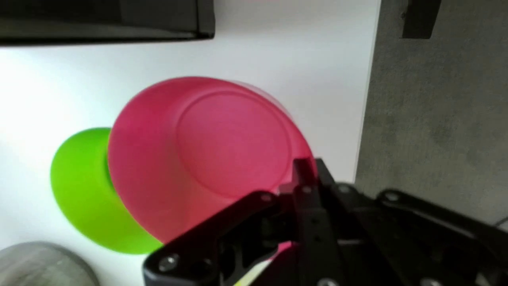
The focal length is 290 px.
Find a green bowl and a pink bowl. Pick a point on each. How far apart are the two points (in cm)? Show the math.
Green bowl: pixel (85, 198), depth ≈ 27.1 cm
Pink bowl: pixel (232, 143), depth ≈ 19.9 cm
Difference in the image plane ≈ 15.1 cm
Depth difference = 27.1 - 19.9 = 7.2 cm
Straight-line distance = sqrt(difference in the image plane^2 + depth difference^2) = sqrt(15.1^2 + 7.2^2) = 16.7 cm
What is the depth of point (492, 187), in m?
1.018
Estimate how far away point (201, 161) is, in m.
0.210
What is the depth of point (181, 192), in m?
0.213
